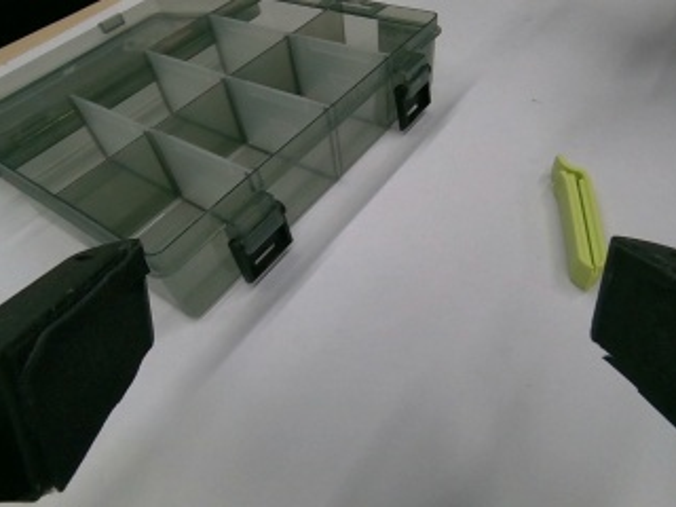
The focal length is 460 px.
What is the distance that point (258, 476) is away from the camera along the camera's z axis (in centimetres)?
14.2

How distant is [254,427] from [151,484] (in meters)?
0.036

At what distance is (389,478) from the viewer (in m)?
0.137

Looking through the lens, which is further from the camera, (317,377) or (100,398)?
(317,377)

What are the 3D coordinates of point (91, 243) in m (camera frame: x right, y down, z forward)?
(-0.115, -0.004, 0.214)

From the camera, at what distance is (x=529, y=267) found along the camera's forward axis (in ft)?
0.593

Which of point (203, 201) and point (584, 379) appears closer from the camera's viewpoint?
point (584, 379)

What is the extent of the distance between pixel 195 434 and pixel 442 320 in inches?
3.74

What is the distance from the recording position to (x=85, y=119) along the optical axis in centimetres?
23.5

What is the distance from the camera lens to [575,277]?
0.563 ft

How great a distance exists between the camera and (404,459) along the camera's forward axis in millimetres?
140

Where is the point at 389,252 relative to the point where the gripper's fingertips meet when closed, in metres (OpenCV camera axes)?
(0.011, -0.002, 0.082)

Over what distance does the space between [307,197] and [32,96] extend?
0.238 m

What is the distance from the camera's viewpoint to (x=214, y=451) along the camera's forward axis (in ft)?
0.486

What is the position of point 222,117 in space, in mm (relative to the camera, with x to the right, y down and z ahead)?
(-58, -69, 233)

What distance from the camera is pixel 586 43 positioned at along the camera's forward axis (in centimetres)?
28.5

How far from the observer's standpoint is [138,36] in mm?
352

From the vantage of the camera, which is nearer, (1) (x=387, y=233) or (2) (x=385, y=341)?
(2) (x=385, y=341)

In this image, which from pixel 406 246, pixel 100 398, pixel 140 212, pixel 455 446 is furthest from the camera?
pixel 140 212

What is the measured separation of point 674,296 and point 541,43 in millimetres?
270

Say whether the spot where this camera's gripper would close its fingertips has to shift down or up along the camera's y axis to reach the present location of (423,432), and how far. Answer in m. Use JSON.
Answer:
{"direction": "down", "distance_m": 0.055}

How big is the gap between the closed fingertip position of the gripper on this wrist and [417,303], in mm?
70

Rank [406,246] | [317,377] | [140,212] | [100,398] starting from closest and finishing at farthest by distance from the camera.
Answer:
1. [100,398]
2. [317,377]
3. [406,246]
4. [140,212]

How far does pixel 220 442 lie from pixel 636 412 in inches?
5.23

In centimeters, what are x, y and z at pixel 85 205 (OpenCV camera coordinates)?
(-10.3, -1.9, 18.7)

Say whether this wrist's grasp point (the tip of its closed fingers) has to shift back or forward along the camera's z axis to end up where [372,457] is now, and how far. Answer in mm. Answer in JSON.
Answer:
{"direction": "forward", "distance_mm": 30}

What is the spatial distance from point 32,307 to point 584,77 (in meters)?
0.292
